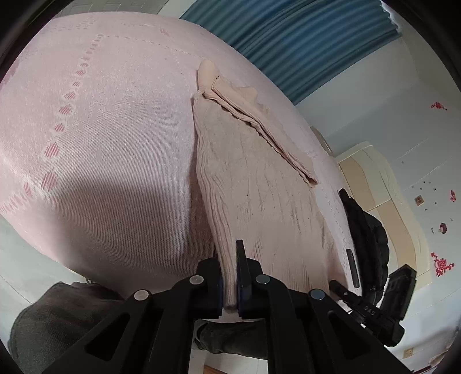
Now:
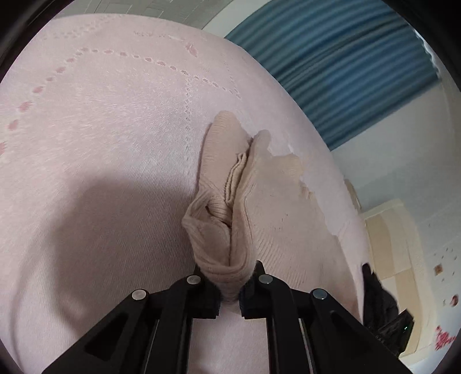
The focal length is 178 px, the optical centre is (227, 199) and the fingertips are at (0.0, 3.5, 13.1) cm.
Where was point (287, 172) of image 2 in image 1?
[248, 96]
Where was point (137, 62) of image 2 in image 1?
[138, 42]
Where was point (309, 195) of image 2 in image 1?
[266, 110]
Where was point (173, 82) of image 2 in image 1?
[164, 53]
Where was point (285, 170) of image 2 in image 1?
[247, 95]
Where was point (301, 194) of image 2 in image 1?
[260, 109]
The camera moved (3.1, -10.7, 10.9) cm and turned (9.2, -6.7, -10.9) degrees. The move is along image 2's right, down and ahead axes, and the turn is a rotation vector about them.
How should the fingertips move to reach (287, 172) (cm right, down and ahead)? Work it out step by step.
Same point in image 1: (248, 96)
Lens distortion: too large to triangulate
Depth by eye ~ 27.8 cm
Right of the camera ~ 9.8 cm
Down from the camera ~ -4.5 cm
Offset = (right, down, depth) - fingertips = (9.8, -4.5, 27.8) - (0.0, 3.5, 13.1) = (9.8, -8.0, 14.7) cm
Between the fingers? no
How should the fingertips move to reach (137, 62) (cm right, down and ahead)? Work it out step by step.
Same point in image 1: (138, 42)
Lens distortion: large, but it mostly cancels out here
With the camera's turn undone = (138, 42) rotated by (-9.2, 6.7, 10.9) degrees = (195, 82)
Disparity in x = 195 - 137 = 58 px
Pixels from centre = 195 - 227 = -32 px
Depth = (focal length * move right - pixels from centre * move ahead) / disparity = (178 * 3.1 - (-32) * 10.9) / 58 = (551.8 - (-348.8)) / 58 = 900.6 / 58 = 15.5 cm
Right of the camera ~ -11.6 cm
Down from the camera ~ -17.7 cm
Offset = (right, down, depth) - fingertips = (-11.6, -17.7, 15.5) - (0.0, 3.5, 13.1) = (-11.6, -21.2, 2.4) cm
Between the fingers? no
